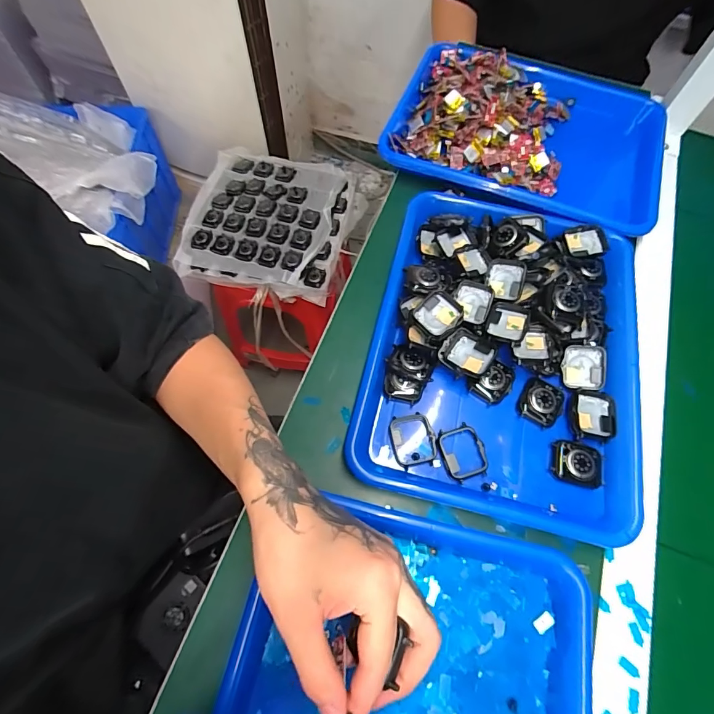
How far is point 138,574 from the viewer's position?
339mm

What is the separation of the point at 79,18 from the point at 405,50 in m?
0.86

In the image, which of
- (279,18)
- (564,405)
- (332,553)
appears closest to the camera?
(332,553)

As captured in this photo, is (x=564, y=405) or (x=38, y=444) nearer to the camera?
(x=38, y=444)

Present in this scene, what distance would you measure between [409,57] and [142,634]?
136.5cm

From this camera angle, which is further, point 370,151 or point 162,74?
point 370,151

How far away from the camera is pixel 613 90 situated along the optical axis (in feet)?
1.72

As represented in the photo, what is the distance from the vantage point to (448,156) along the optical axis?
488 millimetres

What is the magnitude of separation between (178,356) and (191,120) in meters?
1.12

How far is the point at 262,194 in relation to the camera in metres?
0.85

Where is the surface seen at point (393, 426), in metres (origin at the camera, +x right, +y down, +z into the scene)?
(0.034, 0.064, 0.366)

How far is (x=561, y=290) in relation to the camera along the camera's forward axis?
391mm

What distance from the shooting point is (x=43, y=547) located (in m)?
0.26

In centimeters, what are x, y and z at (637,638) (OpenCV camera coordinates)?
(22.1, 22.1, 30.9)

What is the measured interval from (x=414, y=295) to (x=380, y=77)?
3.675 feet

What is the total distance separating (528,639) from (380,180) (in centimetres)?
144.4

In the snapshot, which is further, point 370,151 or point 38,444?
point 370,151

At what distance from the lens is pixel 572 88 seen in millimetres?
538

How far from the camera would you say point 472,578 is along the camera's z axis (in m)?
0.32

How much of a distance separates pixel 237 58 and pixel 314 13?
30.6 cm

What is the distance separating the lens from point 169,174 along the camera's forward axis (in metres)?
1.35

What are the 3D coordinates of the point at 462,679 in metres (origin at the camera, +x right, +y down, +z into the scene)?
(0.078, 0.239, 0.291)

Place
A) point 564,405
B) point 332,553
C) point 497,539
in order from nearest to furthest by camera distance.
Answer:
point 332,553 → point 497,539 → point 564,405
